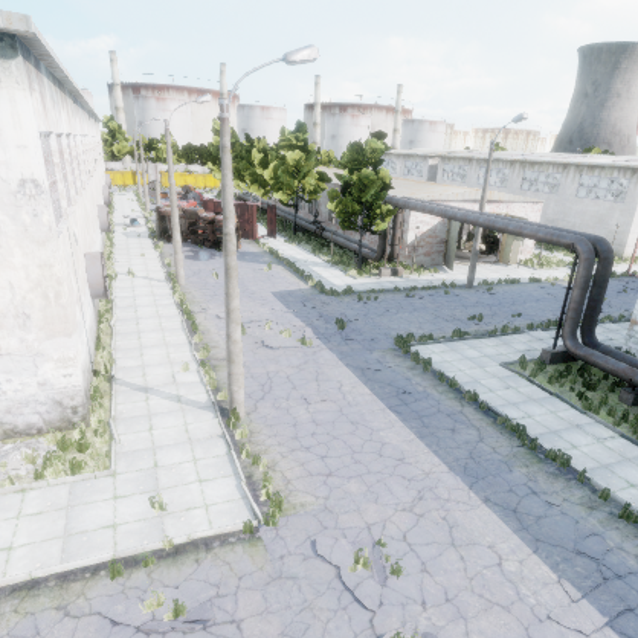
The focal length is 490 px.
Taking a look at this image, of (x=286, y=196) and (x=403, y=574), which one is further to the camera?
(x=286, y=196)

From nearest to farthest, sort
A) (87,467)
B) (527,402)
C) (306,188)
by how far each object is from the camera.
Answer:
(87,467) < (527,402) < (306,188)

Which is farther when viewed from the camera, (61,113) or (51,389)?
(61,113)

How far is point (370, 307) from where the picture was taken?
1088 inches

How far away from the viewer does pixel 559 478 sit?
42.1 feet

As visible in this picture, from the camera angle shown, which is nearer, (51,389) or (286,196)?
(51,389)

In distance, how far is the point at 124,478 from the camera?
1246 centimetres

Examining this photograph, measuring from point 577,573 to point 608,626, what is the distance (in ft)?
4.24

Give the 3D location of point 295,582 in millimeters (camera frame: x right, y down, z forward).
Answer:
(-478, 5324, 9355)

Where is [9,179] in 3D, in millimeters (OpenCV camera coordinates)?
(-7286, -3217, 12400)

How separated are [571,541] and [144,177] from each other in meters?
57.9

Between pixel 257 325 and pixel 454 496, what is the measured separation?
1417cm

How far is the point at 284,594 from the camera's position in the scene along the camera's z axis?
9.07 metres

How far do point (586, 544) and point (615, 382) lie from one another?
10305 millimetres

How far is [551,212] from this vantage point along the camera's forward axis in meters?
52.3

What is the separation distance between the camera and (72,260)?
655 inches

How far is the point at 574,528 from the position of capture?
430 inches

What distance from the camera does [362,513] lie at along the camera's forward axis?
11328 millimetres

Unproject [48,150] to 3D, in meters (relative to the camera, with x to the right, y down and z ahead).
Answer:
(-8.10, -4.95, 15.78)

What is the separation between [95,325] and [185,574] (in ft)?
49.3

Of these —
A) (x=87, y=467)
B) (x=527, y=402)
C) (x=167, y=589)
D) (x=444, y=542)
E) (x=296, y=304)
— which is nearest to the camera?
(x=167, y=589)

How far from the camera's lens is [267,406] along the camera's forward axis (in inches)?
642

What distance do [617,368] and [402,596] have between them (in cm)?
1318
